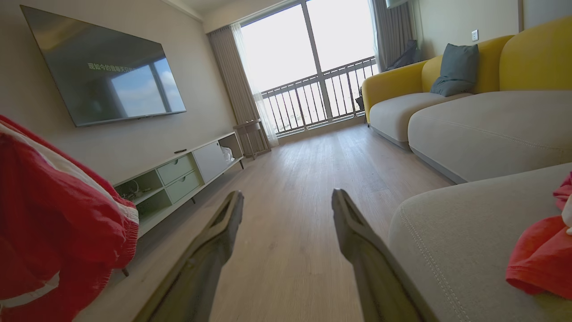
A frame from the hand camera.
What's farther from the viewpoint: pixel 478,26 or pixel 68,115?
pixel 478,26
What's farther from the viewpoint: pixel 248,121 or pixel 251,167?
pixel 248,121
What's farther from the viewpoint: pixel 360,21 or pixel 92,39?
pixel 360,21
What distance separates pixel 410,48 from the camera in feet? Number only.
9.0
In three-dimensional space, how far apart are pixel 478,26 and pixel 248,121 in feet? Number only.
9.1
